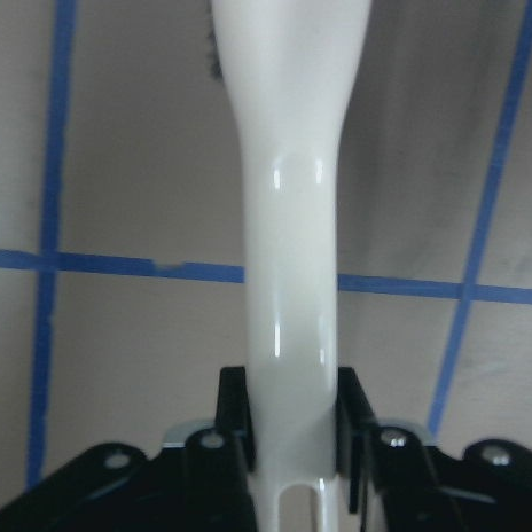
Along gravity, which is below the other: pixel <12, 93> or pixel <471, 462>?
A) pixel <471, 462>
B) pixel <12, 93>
B
